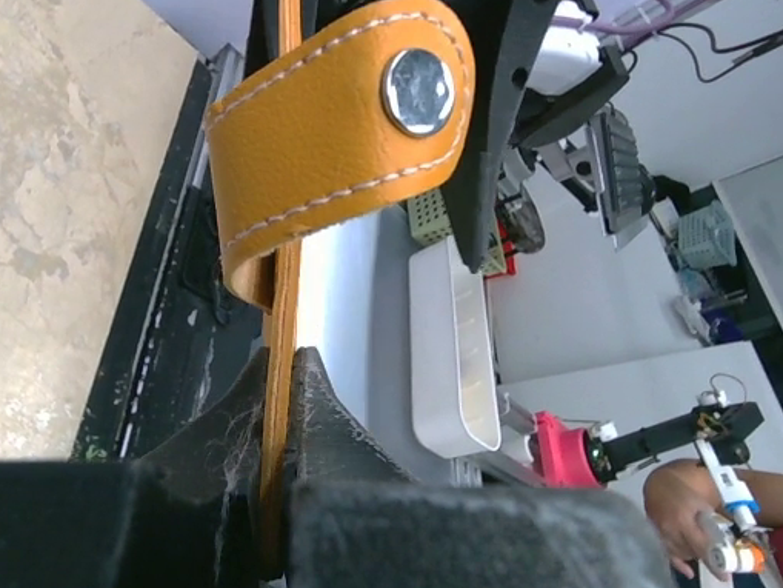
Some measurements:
Input: Which side should the gripper move toward to decrease its distance from the shiny metal snap @ (419, 85)?
Output: right
Input: The spot occupied by the orange leather @ (309, 154) is where the shiny metal snap @ (419, 85) needs to end up; what move in the camera's left/right, up/down and forward/back directions gets it there? Roughly is fine.
Output: left by 16 mm, down by 10 mm, forward by 3 mm
